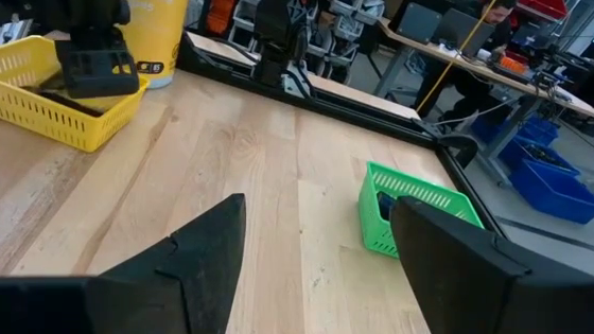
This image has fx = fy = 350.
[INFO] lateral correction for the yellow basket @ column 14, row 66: left
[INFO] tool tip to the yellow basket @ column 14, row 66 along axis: 0.305 metres
